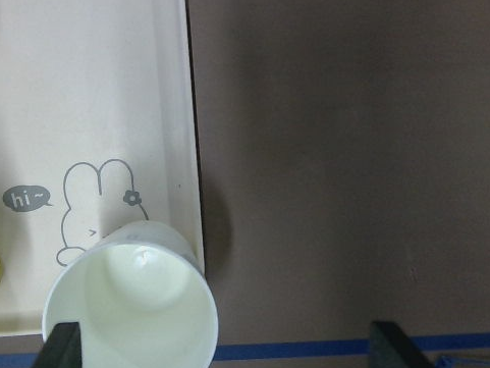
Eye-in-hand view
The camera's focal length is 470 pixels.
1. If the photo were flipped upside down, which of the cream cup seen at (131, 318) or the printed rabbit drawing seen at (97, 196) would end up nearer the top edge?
the cream cup
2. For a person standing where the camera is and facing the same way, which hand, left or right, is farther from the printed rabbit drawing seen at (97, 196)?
right
